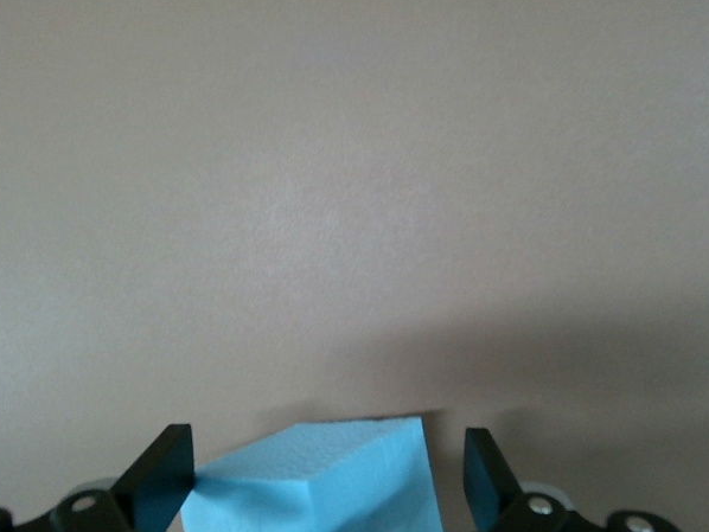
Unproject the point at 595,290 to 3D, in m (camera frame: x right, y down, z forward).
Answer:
(0.091, 0.009, 0.170)

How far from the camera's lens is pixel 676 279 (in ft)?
0.54

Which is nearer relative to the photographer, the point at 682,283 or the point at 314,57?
the point at 682,283

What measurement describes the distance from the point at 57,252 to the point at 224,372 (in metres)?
0.10

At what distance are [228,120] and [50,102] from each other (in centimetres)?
9.1

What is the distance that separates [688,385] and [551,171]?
0.305 feet

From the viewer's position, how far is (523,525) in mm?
97

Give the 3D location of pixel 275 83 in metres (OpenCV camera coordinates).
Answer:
(-0.034, -0.078, 0.197)

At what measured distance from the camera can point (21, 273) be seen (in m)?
0.22

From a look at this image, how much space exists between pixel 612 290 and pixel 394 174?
9.4 centimetres

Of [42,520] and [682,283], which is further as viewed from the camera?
[682,283]

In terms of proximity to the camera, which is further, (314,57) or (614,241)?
(314,57)

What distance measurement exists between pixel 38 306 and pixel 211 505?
0.456 ft

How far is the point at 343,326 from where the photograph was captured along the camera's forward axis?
18.8cm

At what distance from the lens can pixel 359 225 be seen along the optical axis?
18.8 cm

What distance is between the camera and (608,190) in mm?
170

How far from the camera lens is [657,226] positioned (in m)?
0.17

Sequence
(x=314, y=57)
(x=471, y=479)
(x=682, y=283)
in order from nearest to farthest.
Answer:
(x=471, y=479), (x=682, y=283), (x=314, y=57)

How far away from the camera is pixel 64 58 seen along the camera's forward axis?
0.712 feet

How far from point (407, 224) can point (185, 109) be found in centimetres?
11.1

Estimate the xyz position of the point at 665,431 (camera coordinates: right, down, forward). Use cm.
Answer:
(11.4, 6.1, 16.3)

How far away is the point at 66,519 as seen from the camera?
0.10m

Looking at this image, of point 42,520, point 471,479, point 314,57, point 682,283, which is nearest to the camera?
point 42,520
